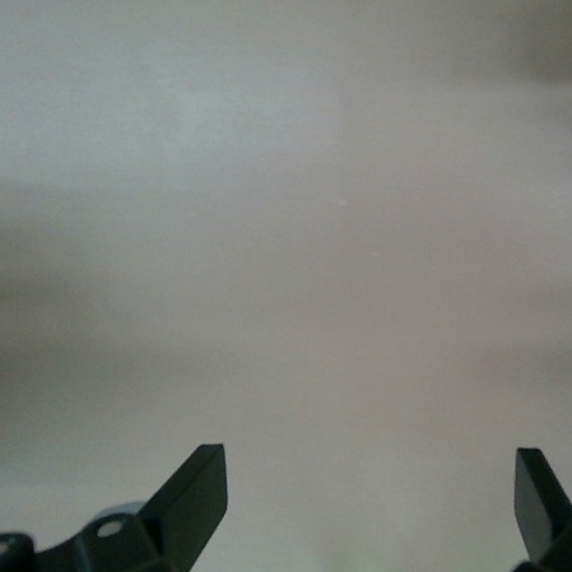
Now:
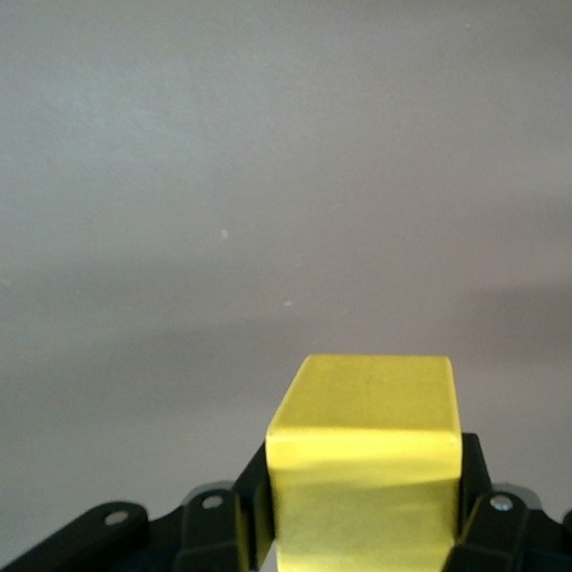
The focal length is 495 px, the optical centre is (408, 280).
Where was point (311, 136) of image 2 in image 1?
[408, 151]
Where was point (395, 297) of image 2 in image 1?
[443, 259]
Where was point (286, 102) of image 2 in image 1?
[396, 128]
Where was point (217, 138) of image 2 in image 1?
[349, 143]
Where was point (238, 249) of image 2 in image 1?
[348, 214]
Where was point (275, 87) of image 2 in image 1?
[392, 118]
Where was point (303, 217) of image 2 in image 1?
[394, 200]
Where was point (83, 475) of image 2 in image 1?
[206, 357]
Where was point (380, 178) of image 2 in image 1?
[446, 183]
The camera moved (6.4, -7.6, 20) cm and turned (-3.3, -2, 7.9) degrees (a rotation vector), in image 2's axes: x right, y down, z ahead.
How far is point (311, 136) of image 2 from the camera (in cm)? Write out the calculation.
In image 1: (408, 151)
Lens distortion: small
With the camera's turn undone = (408, 151) rotated by (3.3, 2, -7.9) degrees = (405, 120)
Parallax in x = 405 - 311 = 94 px
Pixels from centre = 405 - 408 = -3 px
Depth = (focal length * move right - pixels from centre * move ahead) / parallax = (495 * 6.4 - (-3) * 20) / 94 = (3168 - (-60)) / 94 = 3228 / 94 = 34.3 cm
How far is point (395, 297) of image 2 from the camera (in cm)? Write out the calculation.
In image 1: (443, 259)
Lens distortion: small
With the camera's turn undone = (443, 259) rotated by (3.3, 2, -7.9) degrees = (455, 224)
Parallax in y = 224 - 297 = -73 px
Pixels from centre = 224 - 280 = -56 px
Depth = (focal length * move down - pixels from centre * move ahead) / parallax = (495 * (-7.6) - (-56) * 20) / (-73) = (-3762 - (-1120)) / (-73) = -2642 / (-73) = 36.2 cm
